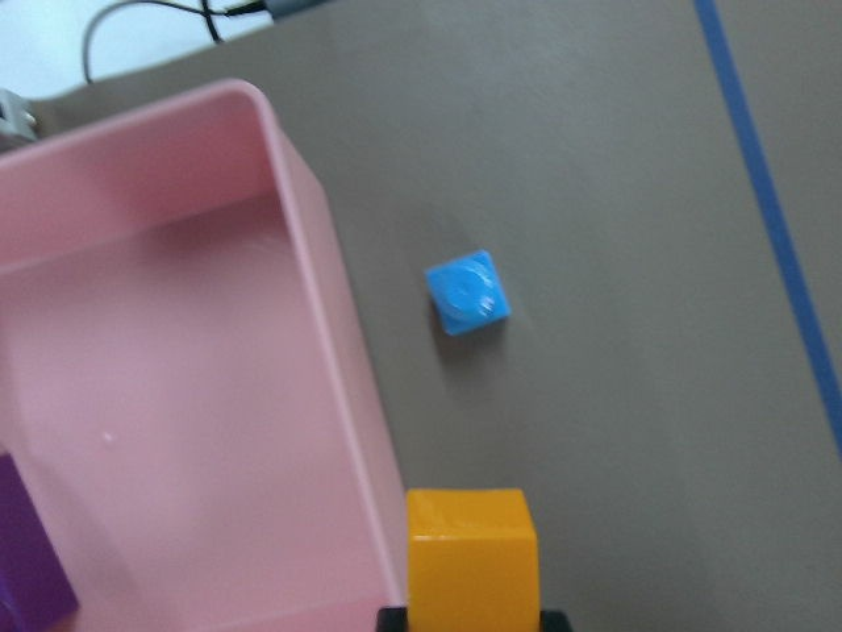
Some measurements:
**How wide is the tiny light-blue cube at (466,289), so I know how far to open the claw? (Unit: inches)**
Roughly 1.4 in

